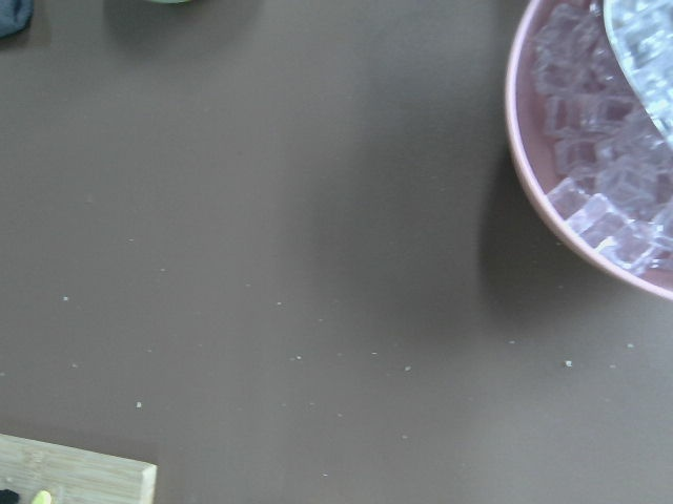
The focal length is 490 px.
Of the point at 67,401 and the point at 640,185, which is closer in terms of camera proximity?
the point at 640,185

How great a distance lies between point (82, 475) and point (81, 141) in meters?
0.248

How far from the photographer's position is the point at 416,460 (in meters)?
0.312

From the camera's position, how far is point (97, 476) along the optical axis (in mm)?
333

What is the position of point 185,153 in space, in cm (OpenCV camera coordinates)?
(-11.4, -7.3, 36.5)

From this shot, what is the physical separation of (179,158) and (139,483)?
0.231 metres

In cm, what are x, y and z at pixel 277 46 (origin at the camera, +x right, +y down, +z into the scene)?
(-4.5, -15.1, 36.0)

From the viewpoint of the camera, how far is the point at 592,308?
0.302 meters

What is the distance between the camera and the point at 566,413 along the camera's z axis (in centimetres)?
29.8

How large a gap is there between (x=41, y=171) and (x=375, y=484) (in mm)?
345

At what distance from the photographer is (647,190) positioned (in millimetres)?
249

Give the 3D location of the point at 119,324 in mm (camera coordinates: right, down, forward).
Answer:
(-162, 55, 360)

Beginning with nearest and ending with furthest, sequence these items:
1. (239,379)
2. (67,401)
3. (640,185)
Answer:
1. (640,185)
2. (239,379)
3. (67,401)

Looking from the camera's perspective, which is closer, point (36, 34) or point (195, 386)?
point (195, 386)

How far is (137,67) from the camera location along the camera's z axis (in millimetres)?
381

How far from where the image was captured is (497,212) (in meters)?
0.319

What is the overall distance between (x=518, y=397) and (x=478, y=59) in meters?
0.225

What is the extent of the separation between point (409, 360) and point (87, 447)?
0.243 metres

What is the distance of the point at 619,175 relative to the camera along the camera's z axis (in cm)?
25.4

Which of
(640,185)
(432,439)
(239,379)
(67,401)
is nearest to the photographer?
(640,185)

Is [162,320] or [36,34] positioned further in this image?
[36,34]

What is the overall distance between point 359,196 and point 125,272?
0.184 metres

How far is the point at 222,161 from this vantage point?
35.9 centimetres
